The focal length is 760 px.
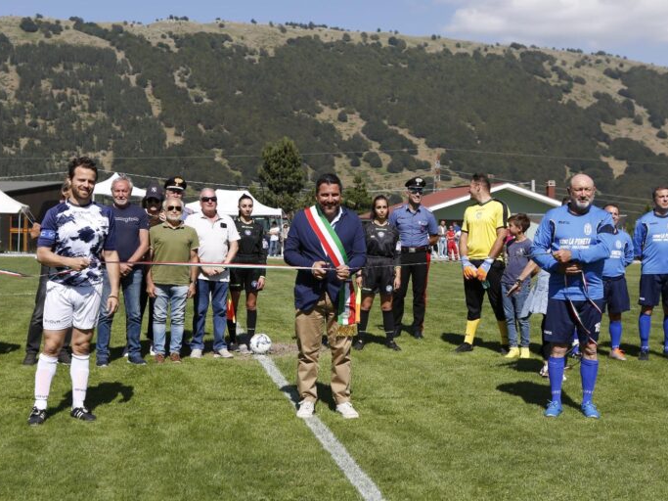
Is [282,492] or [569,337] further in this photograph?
[569,337]

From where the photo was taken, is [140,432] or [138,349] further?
[138,349]

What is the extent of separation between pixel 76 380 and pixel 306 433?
2.16m

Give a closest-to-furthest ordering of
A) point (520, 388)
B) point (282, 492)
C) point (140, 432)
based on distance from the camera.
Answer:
point (282, 492) < point (140, 432) < point (520, 388)

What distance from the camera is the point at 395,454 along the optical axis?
19.6ft

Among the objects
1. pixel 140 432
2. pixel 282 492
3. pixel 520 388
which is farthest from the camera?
pixel 520 388

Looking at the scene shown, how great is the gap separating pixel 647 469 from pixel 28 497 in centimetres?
441

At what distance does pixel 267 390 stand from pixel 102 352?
241cm

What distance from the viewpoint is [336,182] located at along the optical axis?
281 inches

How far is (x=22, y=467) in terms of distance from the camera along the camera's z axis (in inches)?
218

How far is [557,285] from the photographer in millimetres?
7377

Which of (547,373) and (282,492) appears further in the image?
(547,373)

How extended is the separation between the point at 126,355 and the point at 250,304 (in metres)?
1.80

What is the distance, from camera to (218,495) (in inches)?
198

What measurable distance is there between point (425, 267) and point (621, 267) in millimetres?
2798

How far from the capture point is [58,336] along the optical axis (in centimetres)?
666

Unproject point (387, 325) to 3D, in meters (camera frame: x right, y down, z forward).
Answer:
(0.78, 1.08, 11.04)

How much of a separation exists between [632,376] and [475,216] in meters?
2.83

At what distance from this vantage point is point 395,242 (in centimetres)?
1119

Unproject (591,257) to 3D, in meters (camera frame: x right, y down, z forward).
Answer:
(2.39, 0.07, 7.10)

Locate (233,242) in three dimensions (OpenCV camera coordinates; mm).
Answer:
(-1324, -109, 10010)

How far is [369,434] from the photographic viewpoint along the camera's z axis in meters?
6.51

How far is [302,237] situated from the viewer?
23.6 ft
